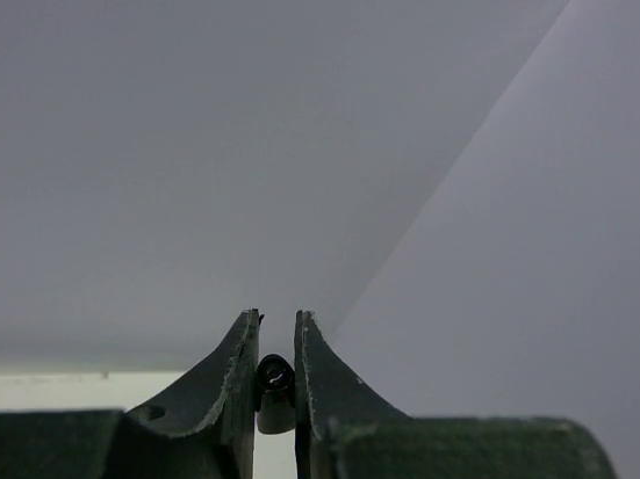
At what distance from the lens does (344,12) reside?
1.842 ft

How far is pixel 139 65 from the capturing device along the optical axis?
0.47 meters

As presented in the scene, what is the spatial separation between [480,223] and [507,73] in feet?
0.89

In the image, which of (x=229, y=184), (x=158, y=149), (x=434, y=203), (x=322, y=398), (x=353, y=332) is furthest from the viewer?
(x=353, y=332)

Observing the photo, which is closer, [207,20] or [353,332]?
[207,20]

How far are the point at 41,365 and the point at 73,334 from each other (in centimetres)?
5.5

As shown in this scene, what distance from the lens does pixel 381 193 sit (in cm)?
81.9

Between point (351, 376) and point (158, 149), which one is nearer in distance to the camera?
point (351, 376)

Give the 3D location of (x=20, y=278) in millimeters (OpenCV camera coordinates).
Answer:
(-360, 47, 532)

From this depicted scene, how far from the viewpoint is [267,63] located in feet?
1.79

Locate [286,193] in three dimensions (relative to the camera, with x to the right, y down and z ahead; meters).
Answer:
(-0.051, -0.071, 0.691)

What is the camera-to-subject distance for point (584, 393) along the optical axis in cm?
68.6

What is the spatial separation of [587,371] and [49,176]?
2.561ft

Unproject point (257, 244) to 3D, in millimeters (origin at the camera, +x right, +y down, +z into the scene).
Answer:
(-100, 7, 719)

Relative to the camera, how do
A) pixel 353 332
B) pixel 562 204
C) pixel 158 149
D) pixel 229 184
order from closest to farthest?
pixel 158 149 → pixel 229 184 → pixel 562 204 → pixel 353 332

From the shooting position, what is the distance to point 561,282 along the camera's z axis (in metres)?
0.74

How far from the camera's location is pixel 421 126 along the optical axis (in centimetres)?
77.1

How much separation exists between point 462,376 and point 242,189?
1.689 ft

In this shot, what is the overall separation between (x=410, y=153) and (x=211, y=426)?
2.541 ft

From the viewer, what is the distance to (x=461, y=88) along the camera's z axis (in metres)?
0.77

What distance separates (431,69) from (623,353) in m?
0.51

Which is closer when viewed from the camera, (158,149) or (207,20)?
(207,20)

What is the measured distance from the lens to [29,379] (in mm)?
567
